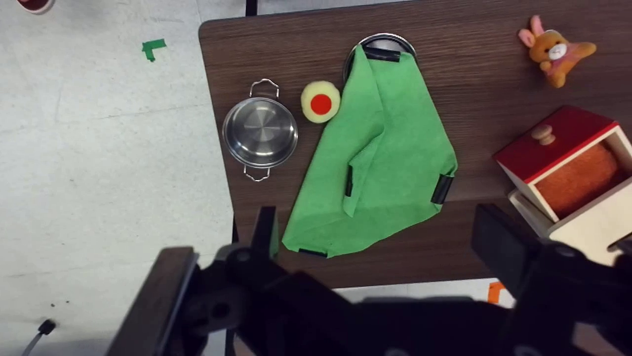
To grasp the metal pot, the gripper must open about 10.1 centimetres.
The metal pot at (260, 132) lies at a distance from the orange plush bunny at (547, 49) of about 39.1 centimetres.
